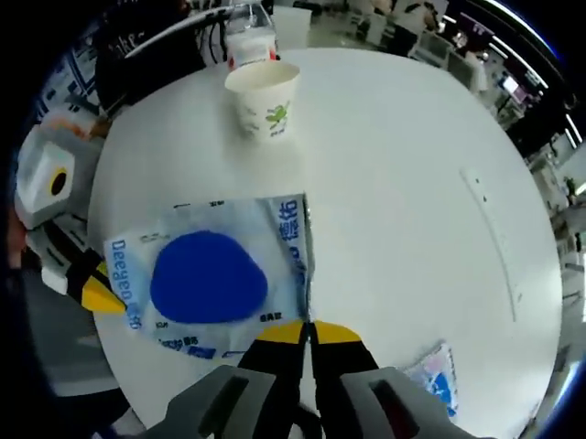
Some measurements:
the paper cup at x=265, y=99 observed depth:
5 in
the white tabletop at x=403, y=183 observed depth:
8 in
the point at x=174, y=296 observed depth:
5 in
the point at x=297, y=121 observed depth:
9 in
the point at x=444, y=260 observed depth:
7 in
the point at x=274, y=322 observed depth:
5 in
